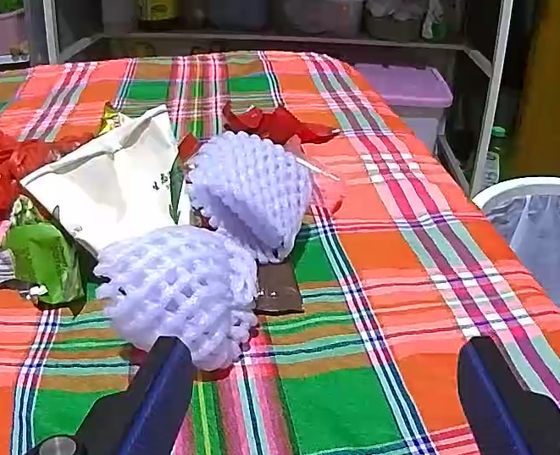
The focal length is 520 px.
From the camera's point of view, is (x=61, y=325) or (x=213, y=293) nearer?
(x=213, y=293)

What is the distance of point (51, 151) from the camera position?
0.301 m

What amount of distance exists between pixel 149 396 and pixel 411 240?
9.52 inches

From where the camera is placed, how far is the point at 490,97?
3.433ft

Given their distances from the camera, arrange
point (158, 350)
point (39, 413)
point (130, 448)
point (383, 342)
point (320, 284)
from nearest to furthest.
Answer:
1. point (130, 448)
2. point (158, 350)
3. point (39, 413)
4. point (383, 342)
5. point (320, 284)

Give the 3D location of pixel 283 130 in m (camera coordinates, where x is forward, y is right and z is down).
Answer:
(0.416, 0.002, -0.078)

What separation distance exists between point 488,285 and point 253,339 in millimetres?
133

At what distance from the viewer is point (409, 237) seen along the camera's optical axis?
314 mm

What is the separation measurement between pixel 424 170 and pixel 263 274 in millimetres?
177

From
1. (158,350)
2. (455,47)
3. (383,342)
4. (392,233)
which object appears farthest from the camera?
(455,47)

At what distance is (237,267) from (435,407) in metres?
0.106

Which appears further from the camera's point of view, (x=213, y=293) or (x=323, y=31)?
(x=323, y=31)

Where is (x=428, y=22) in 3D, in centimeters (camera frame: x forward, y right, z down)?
(122.6, 37.4, -52.7)

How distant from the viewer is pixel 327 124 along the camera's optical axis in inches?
17.81

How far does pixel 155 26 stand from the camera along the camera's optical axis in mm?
1299

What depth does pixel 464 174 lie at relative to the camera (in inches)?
51.97

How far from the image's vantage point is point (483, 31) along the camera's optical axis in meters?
1.204

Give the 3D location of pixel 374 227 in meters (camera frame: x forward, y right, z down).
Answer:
(0.323, 0.059, 0.000)

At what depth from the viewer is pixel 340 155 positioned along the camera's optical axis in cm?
39.8

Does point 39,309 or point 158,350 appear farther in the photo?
point 39,309

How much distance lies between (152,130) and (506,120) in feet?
3.892

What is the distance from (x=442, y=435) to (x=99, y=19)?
54.66 inches

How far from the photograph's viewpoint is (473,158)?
4.037 feet
